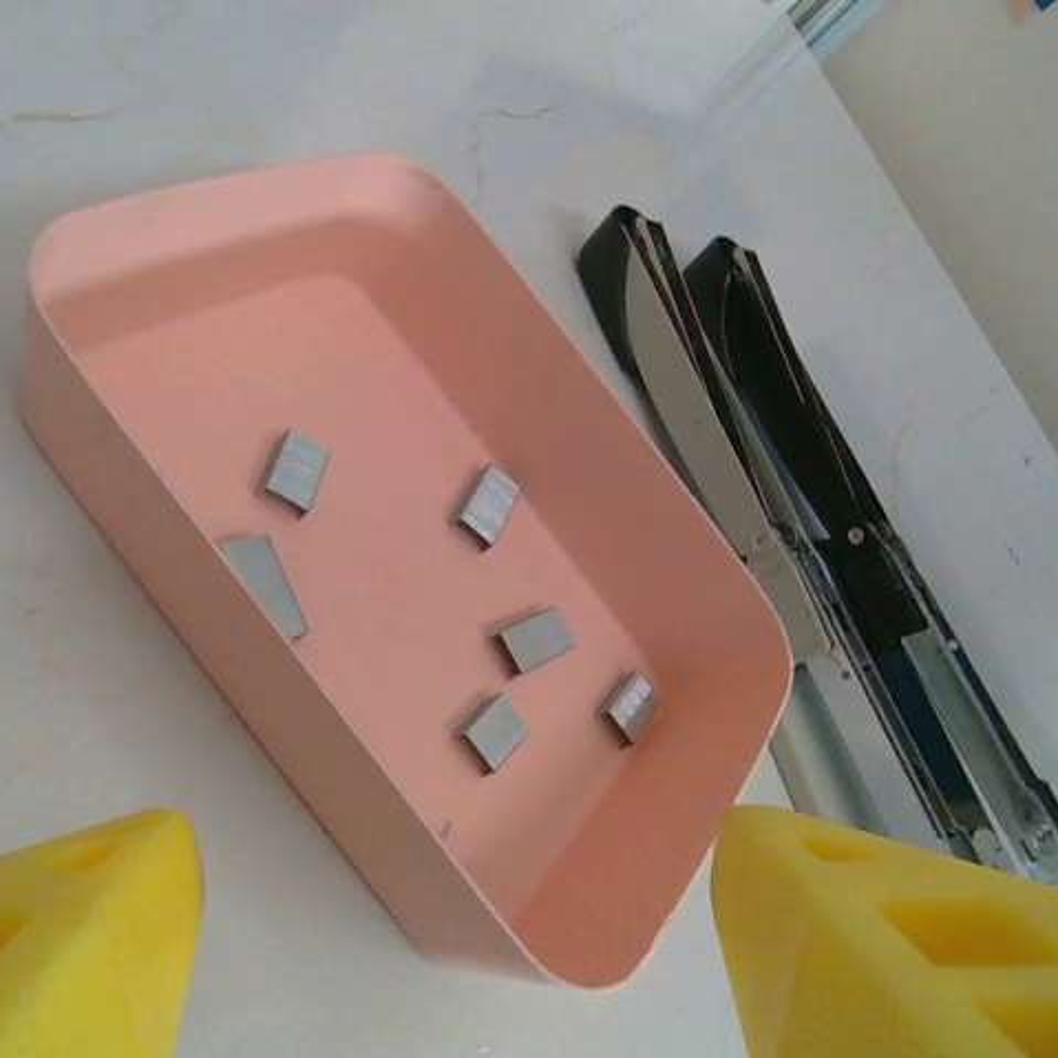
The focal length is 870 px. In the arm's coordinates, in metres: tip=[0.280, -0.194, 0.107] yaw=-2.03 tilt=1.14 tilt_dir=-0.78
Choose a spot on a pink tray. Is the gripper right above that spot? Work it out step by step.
Pink tray: pixel (89, 442)
Where the gripper would land: (172, 955)
Offset right in the image ≈ -0.040 m
Offset up in the image ≈ 0.082 m
Image right, in the arm's axes = (cos(yaw), sin(yaw)) = (cos(-2.03), sin(-2.03)) = (-0.443, -0.896)
Image up, in the arm's axes = (-sin(yaw), cos(yaw)) = (0.896, -0.443)
Move = offset right * image right + offset up * image up = -0.040 * (-0.443, -0.896) + 0.082 * (0.896, -0.443) = (0.091, 0.000) m
Goal = tip + move = (0.280, -0.194) + (0.091, 0.000) = (0.371, -0.194) m
Length of the move = sqrt(0.091^2 + 0.000^2) = 0.091 m
Lined up (within 0.02 m)? 0.091 >= 0.02, so no
